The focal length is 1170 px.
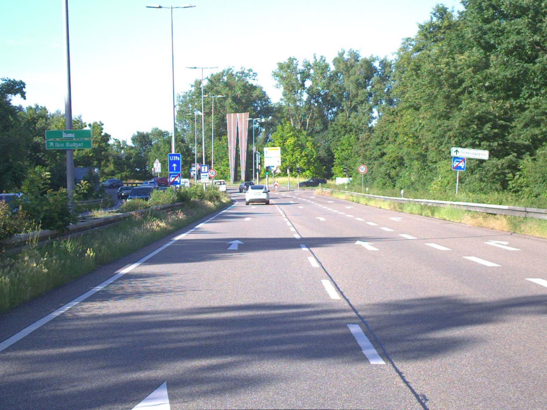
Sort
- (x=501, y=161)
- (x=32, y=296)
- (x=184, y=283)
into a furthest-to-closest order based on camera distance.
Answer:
(x=501, y=161) → (x=184, y=283) → (x=32, y=296)

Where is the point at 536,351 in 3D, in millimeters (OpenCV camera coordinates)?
(2424, 1345, 10794)

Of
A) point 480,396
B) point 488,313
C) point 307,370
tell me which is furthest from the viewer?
point 488,313

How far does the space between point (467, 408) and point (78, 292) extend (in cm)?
924

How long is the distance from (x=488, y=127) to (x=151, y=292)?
161 ft

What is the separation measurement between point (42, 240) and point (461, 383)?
996cm

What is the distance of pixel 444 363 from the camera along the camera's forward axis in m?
10.2

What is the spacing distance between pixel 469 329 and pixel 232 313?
9.84ft

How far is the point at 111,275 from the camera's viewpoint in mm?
19323

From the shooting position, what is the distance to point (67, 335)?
11836 mm

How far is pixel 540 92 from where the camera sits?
33.9 metres

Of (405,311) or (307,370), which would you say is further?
(405,311)

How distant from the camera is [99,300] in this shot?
1533 centimetres

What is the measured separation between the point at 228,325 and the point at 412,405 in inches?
190

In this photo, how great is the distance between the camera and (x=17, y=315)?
1366 centimetres

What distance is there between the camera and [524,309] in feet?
47.6

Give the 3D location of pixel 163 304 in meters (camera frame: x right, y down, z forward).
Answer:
(-1.39, 1.26, 14.91)

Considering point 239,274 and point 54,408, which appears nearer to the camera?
point 54,408

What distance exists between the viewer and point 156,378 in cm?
927

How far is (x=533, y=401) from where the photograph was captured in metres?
8.30

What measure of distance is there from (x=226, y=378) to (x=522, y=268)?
42.9 feet

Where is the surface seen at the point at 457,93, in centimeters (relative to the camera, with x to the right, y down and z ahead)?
(1031, -620, 6558)

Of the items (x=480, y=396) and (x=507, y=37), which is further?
(x=507, y=37)
